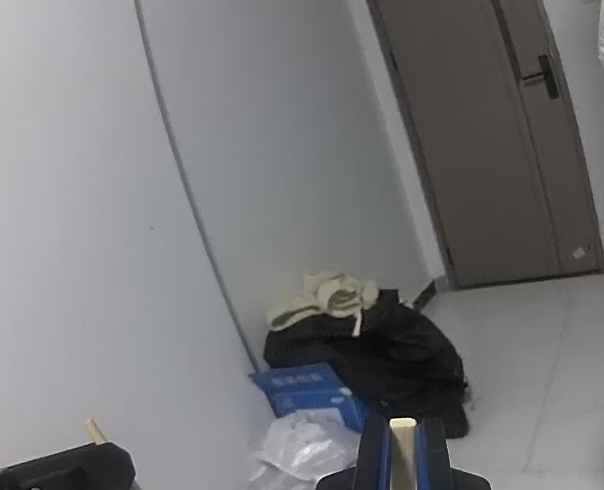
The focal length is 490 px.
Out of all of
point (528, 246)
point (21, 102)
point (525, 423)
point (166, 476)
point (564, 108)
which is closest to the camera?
point (21, 102)

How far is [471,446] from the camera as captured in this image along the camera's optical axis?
4.047ft

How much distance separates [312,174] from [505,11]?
4.013 feet

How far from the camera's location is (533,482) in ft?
3.23

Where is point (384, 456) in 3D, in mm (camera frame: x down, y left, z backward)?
(47, -17, -100)

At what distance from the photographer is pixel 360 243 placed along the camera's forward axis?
206.4 cm

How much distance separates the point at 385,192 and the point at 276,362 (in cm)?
120.6

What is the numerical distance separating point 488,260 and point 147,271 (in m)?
1.83

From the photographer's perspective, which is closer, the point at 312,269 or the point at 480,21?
the point at 312,269

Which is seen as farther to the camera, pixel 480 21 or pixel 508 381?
pixel 480 21

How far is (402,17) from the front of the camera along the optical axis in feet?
7.53

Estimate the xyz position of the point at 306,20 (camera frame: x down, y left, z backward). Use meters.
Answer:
(-1.002, 0.021, -2.025)

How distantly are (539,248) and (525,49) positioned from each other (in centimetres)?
100.1

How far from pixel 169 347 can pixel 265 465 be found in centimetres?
46.5

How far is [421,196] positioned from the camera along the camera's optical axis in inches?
98.20

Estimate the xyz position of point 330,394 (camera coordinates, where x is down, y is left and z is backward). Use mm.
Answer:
(413, -74, -1311)

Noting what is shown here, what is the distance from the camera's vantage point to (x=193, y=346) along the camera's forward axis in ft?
4.21

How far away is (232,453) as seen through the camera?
1291 millimetres

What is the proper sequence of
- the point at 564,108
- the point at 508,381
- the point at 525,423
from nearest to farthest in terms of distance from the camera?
the point at 525,423
the point at 508,381
the point at 564,108

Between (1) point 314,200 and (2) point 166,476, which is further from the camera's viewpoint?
(1) point 314,200

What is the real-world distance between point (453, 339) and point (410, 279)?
502 millimetres

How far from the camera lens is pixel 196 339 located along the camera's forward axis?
1.30 m

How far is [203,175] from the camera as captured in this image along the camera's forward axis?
143.2 cm
